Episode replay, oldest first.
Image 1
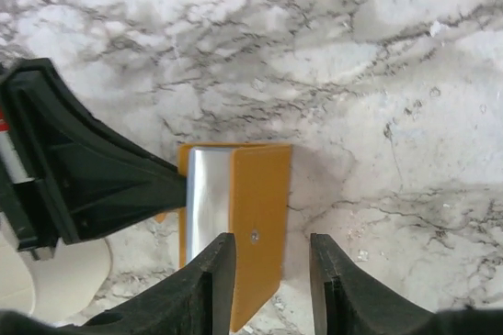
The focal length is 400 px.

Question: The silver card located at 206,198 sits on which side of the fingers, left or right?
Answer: Left

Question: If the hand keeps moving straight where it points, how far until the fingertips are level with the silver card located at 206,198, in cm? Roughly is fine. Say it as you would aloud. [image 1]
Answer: Eight centimetres

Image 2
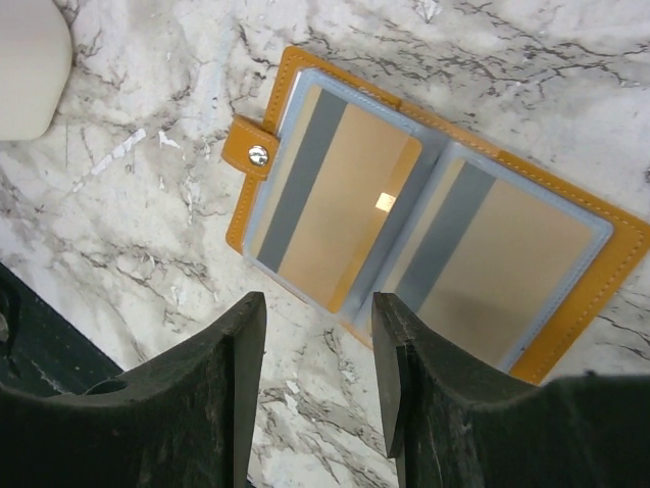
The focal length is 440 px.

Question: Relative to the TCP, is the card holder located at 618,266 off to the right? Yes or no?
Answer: Yes

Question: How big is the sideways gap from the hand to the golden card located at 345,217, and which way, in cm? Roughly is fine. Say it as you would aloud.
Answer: One centimetre to the right

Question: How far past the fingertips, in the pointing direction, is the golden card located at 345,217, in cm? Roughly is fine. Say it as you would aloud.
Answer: Five centimetres

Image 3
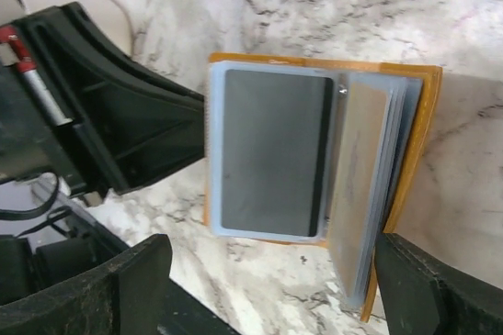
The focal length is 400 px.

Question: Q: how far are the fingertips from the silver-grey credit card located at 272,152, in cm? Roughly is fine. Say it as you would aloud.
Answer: Five centimetres

